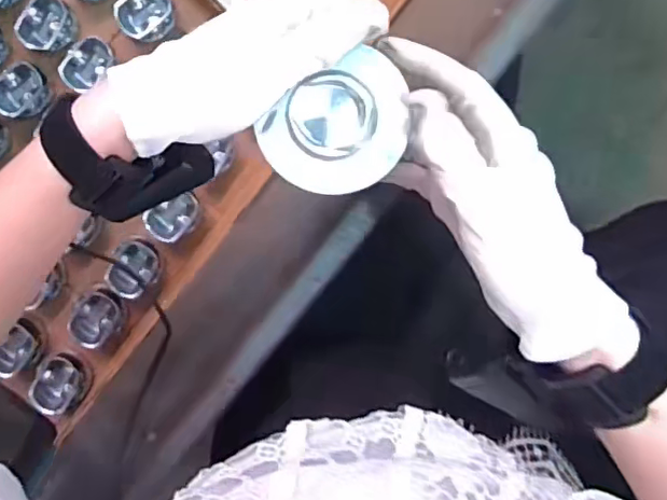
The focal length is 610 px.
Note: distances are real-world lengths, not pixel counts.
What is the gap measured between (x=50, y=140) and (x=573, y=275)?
0.262 meters

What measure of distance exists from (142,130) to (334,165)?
9.3 centimetres

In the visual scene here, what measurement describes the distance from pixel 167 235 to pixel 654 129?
2.827 ft

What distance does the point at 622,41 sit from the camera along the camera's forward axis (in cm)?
113.7

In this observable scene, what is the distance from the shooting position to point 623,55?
114.4 cm

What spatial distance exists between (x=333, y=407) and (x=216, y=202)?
1.474 feet

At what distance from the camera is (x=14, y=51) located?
760 mm

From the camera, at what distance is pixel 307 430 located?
14.13 inches

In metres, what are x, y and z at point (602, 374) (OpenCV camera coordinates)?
(0.118, 0.054, 0.326)

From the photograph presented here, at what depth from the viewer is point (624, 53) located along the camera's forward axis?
1142 mm

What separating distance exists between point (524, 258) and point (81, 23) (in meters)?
0.689

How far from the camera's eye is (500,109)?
310 millimetres

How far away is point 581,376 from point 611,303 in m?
0.038

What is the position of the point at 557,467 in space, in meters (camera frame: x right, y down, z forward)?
(0.134, 0.133, 0.452)

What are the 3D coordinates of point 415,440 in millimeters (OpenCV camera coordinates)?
(41, 104, 381)

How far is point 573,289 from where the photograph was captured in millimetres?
326

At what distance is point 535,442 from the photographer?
456 millimetres

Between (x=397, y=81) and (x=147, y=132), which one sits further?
(x=397, y=81)

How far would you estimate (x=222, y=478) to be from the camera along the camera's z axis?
320 millimetres
